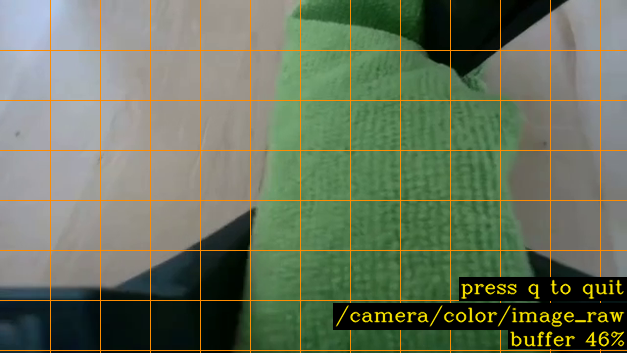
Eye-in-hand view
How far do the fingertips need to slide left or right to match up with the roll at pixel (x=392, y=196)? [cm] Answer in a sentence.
The side offset from the fingertips to the roll at pixel (x=392, y=196) works out to 0.8 cm to the right.
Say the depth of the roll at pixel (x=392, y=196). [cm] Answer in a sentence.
The distance from the camera to the roll at pixel (x=392, y=196) is 7.5 cm.
